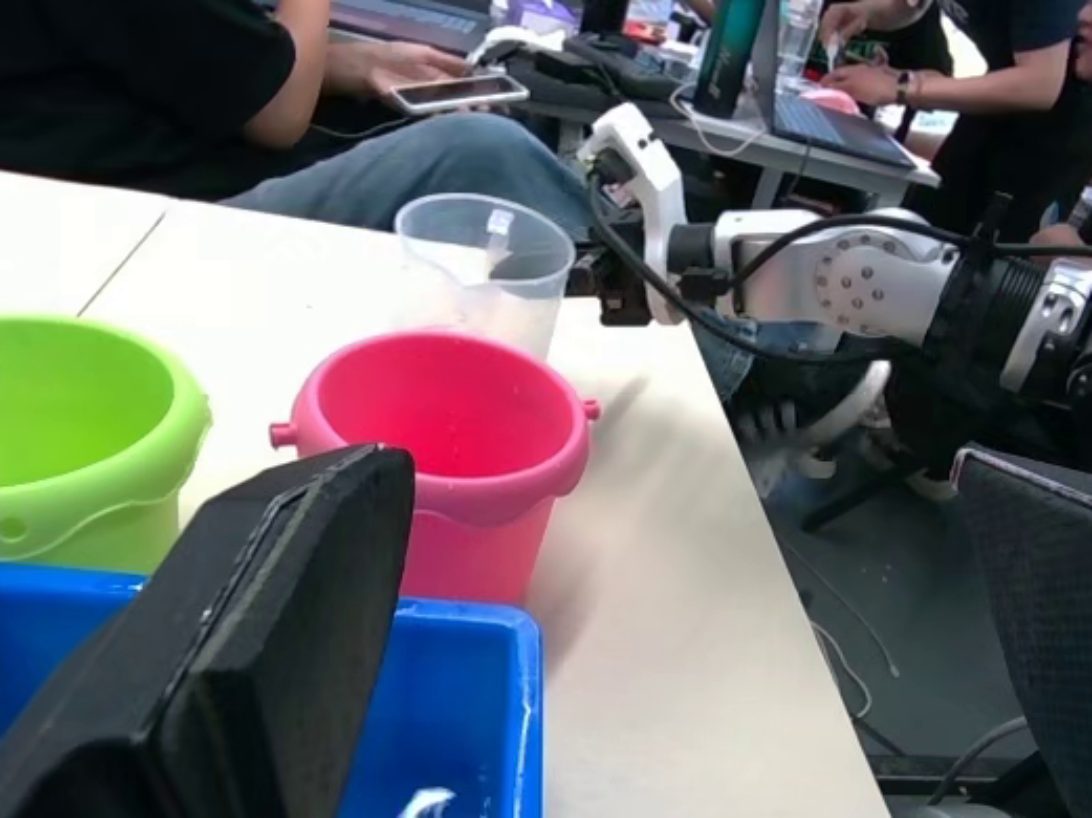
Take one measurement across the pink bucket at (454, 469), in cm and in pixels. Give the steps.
Real size ≈ 9.3 cm
Endpoints: (299, 396), (549, 514)
Apparent size = √((549 - 299)² + (514 - 396)²) = 276 px
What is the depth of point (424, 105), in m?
0.898
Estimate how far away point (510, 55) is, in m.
1.038
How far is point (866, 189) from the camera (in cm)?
113.5
